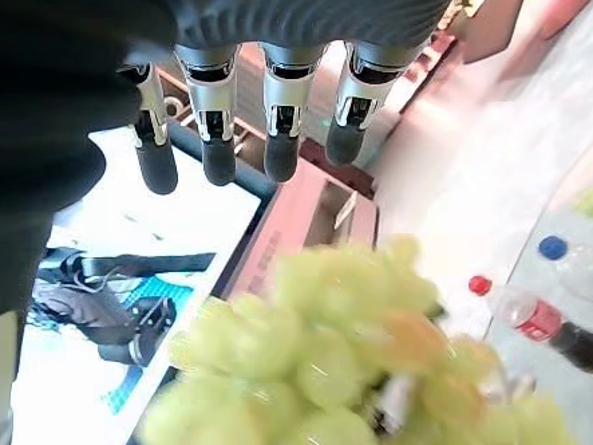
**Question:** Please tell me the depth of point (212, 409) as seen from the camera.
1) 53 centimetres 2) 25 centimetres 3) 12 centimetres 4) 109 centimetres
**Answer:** 3

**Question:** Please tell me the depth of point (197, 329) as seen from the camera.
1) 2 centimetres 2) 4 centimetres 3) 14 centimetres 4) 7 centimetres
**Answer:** 3

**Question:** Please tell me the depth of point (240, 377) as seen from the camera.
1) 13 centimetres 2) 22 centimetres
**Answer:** 1

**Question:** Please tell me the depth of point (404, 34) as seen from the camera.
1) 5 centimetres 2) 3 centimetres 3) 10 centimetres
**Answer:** 3

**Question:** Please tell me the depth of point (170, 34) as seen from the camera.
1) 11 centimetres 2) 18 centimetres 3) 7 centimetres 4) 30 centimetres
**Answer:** 3

